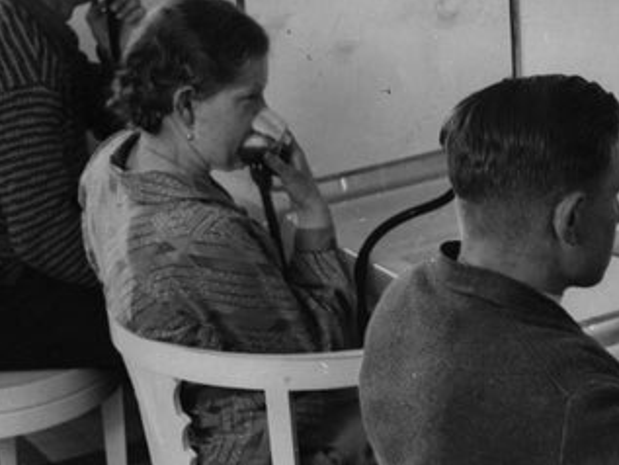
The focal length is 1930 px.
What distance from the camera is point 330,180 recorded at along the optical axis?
3179 millimetres

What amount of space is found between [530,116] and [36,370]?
1454 mm

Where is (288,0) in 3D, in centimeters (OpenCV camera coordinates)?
(-4, -38, 317)

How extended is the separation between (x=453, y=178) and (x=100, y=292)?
4.44ft

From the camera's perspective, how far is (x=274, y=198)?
2.98 m

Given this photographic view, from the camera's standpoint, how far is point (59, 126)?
3.06 metres

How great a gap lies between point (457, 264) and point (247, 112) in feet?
2.48

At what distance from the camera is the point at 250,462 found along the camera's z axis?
2485 mm

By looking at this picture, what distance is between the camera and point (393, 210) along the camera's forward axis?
2.98m

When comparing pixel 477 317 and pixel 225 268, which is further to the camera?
pixel 225 268

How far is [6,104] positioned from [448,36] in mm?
701

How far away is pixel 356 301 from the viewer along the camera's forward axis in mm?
2673

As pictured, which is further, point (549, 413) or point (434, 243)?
point (434, 243)

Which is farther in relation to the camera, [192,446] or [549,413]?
[192,446]

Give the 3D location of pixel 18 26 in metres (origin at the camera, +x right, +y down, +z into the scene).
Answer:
(-0.46, -0.32, 3.04)

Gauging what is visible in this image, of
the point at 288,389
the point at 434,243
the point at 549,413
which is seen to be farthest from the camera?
the point at 434,243

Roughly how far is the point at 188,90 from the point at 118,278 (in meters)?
0.26

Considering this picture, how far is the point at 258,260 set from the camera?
245 cm

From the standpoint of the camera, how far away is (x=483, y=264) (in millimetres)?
1872

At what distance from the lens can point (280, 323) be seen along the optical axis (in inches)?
96.9

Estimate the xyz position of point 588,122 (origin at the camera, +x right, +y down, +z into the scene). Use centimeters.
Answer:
(27, -11, 183)

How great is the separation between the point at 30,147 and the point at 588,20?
3.32 feet

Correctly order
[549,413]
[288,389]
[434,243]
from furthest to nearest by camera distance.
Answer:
[434,243], [288,389], [549,413]
